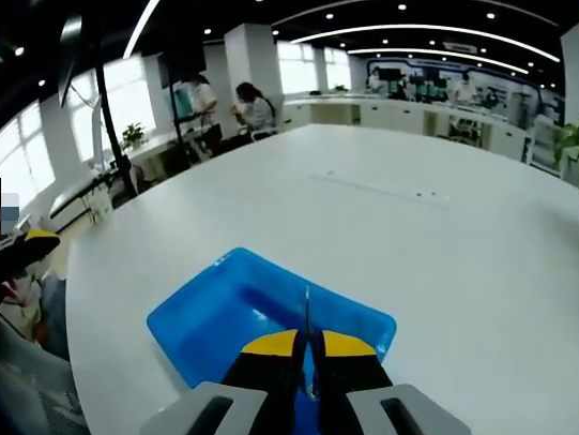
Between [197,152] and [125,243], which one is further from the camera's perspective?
[197,152]

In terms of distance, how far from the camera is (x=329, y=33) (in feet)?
12.682

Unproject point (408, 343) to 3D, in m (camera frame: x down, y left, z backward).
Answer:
(0.111, -0.103, -0.156)

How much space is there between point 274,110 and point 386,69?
12.741 feet

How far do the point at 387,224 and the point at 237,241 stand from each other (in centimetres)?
22.2

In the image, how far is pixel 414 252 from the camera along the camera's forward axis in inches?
9.86

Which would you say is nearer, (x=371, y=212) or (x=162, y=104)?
(x=371, y=212)

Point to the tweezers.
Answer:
(306, 318)

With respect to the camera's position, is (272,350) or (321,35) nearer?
(272,350)

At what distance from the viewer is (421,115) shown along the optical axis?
1.942 meters

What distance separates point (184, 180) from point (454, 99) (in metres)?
5.374

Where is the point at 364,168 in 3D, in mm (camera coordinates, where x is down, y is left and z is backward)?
(-115, -174, -499)

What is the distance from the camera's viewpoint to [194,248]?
32.3 centimetres

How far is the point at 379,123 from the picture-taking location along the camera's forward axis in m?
2.318

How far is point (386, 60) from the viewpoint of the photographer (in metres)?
4.560

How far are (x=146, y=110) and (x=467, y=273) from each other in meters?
4.558

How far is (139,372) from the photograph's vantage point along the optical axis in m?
0.151

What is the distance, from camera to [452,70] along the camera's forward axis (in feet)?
11.381
